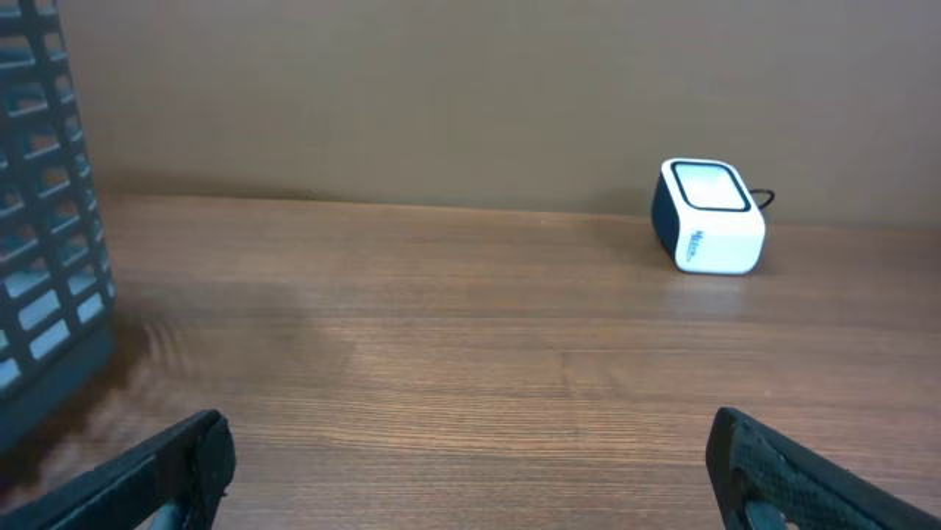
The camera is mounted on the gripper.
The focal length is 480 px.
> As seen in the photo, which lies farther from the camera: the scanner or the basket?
scanner
